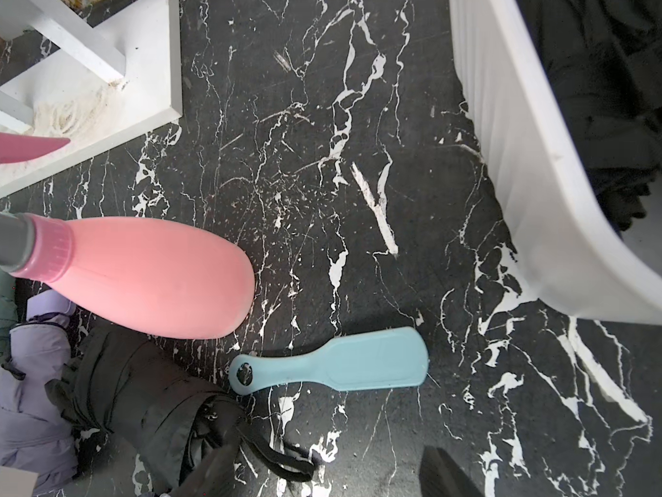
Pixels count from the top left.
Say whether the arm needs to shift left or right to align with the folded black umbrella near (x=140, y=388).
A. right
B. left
B
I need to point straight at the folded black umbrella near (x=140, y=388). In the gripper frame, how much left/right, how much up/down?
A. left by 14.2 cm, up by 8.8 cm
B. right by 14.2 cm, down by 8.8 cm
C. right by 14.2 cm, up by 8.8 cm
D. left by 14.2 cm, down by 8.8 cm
D
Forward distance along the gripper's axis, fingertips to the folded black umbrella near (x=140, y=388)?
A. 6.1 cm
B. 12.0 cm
B
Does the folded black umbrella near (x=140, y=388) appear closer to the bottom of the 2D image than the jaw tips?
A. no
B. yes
A
